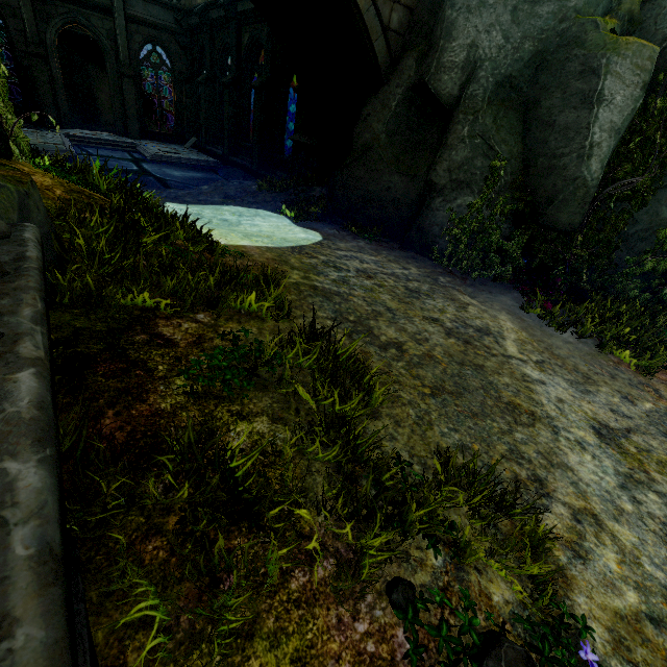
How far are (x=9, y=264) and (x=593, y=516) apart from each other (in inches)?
159

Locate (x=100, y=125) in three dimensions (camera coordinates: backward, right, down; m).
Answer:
(-22.02, -15.38, -13.73)

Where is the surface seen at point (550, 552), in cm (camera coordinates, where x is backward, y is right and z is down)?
(-214, 139, 141)

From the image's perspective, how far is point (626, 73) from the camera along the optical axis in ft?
17.9

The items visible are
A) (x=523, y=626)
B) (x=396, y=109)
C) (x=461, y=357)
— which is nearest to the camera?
(x=523, y=626)

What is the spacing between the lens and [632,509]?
2.71 meters

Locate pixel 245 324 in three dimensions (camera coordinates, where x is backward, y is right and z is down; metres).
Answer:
(-3.22, -0.85, -0.09)

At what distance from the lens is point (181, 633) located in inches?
51.0

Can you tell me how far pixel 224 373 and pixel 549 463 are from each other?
285cm

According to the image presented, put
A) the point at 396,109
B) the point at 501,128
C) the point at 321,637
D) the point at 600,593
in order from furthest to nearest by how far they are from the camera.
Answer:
the point at 396,109, the point at 501,128, the point at 600,593, the point at 321,637

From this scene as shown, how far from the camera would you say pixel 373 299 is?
4980 millimetres

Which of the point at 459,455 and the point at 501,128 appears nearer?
the point at 459,455

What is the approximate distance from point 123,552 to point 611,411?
507 centimetres

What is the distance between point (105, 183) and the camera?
4383 mm

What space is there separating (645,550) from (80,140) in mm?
21627

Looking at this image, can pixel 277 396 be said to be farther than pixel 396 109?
No

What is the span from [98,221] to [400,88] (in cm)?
687

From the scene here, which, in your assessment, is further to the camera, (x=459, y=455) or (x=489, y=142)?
(x=489, y=142)

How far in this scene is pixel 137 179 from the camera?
430 cm

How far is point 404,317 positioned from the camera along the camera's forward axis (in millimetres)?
4734

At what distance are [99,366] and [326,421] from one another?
153cm

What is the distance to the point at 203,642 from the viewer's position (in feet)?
4.25

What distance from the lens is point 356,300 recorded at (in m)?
4.72
